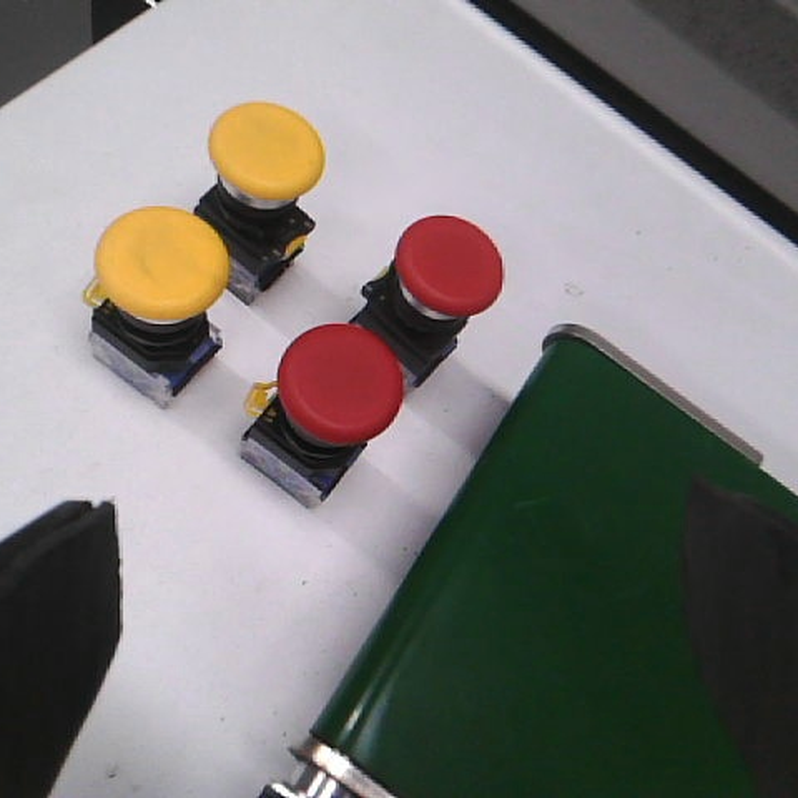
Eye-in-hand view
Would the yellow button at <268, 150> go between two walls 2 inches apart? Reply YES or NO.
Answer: YES
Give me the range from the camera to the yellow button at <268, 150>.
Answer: That's 11 inches.
